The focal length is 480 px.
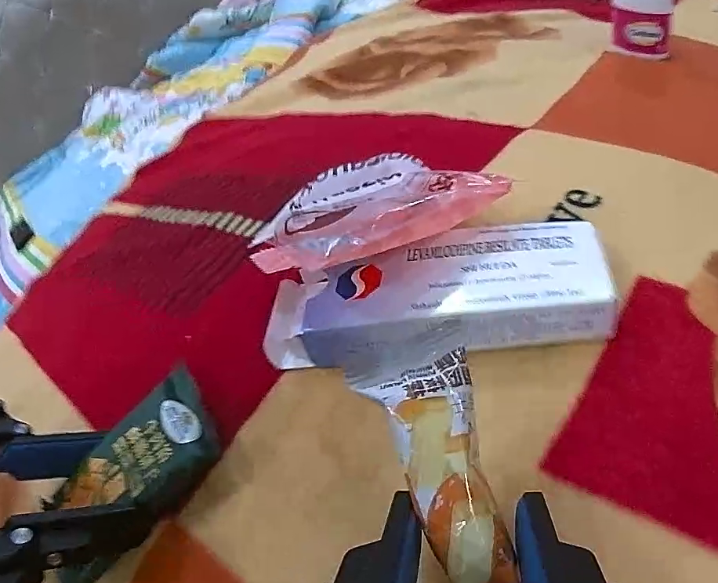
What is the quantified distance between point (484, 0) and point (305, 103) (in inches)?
10.94

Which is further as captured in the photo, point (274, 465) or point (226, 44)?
point (226, 44)

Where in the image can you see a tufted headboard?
(24, 26)

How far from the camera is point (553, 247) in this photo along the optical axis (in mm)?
163

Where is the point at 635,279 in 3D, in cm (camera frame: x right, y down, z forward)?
(10.3, -0.8, 16.3)

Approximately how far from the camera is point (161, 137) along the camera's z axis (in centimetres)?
70.8

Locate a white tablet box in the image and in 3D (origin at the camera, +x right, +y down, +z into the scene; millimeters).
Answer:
(455, 300), at (32, 3, 158)

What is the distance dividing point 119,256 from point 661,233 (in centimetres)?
31.6

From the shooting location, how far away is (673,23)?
0.364m

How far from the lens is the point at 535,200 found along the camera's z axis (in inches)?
8.31

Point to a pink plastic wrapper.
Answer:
[377,206]

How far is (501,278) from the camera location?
158 millimetres

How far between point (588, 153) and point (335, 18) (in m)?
0.802

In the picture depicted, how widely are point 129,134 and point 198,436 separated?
0.781 m

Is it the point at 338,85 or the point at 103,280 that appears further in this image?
the point at 338,85

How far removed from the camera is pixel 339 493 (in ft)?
0.471

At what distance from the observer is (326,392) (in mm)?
172

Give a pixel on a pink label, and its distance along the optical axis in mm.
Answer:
[643,18], 286 mm

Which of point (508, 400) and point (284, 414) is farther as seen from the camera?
point (284, 414)

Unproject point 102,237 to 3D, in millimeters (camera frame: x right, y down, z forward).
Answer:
(-200, -50, 338)

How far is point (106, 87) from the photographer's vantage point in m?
1.011
